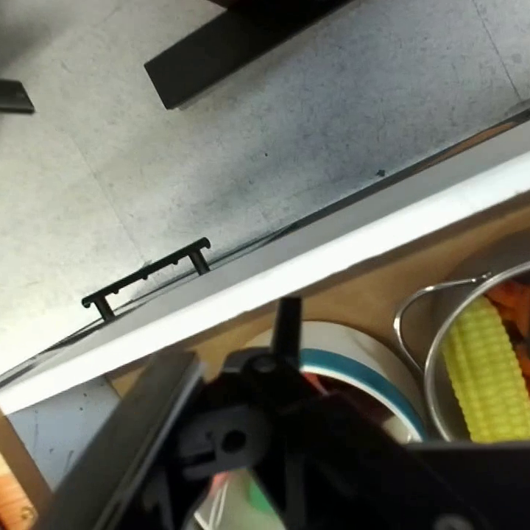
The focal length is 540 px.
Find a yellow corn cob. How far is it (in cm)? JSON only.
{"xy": [479, 355], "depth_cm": 25.0}
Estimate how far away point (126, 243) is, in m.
0.88
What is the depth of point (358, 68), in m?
0.73
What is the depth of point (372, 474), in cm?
7.9
